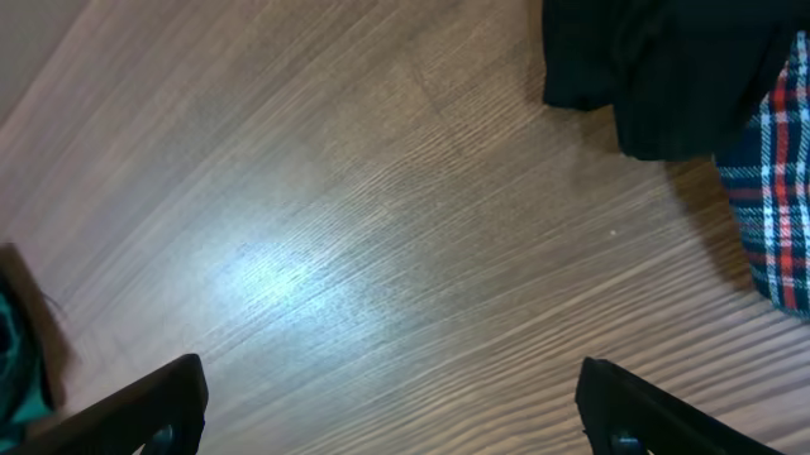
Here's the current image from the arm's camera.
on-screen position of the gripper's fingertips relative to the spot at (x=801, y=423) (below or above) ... Above.
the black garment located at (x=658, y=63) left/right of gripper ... Right.
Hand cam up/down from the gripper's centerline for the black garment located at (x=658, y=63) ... Up.
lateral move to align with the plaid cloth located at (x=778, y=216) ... Right: 20 cm.
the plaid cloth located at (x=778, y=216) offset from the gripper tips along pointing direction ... 12 cm.
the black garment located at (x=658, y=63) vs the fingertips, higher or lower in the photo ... Higher.
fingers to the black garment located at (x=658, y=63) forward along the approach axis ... 14 cm.
